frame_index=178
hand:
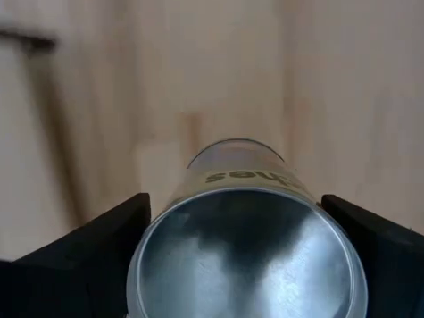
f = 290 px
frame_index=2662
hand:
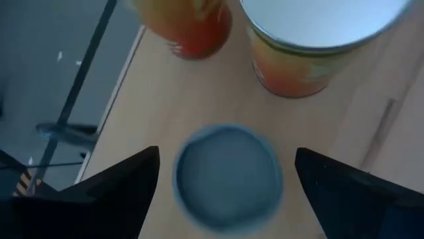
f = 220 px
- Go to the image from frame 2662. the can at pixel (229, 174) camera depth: 0.131 m
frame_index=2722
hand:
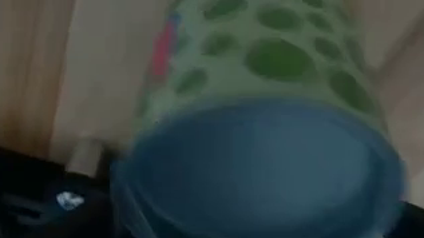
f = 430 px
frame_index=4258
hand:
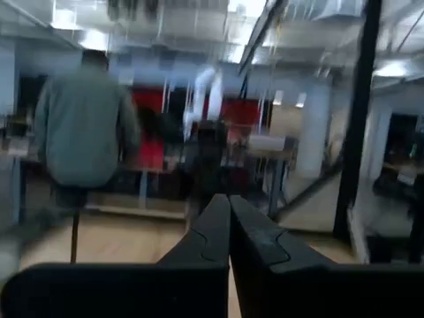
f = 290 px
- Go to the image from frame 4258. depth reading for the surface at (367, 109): 0.728 m
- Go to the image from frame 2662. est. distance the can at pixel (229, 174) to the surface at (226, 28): 0.122 m
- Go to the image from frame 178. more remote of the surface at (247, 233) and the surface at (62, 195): the surface at (62, 195)
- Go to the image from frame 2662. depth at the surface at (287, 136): 0.171 m
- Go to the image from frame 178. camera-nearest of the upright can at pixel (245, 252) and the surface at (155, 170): the upright can at pixel (245, 252)
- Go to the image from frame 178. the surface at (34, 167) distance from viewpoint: 0.237 m
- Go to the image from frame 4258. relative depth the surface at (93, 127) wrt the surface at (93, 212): 1.019 m
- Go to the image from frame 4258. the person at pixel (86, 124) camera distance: 1.829 m
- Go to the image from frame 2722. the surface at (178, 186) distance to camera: 0.097 m
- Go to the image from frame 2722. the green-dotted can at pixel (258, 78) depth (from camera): 0.079 m
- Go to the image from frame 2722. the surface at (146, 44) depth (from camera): 0.136 m
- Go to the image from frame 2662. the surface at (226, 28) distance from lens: 0.182 m
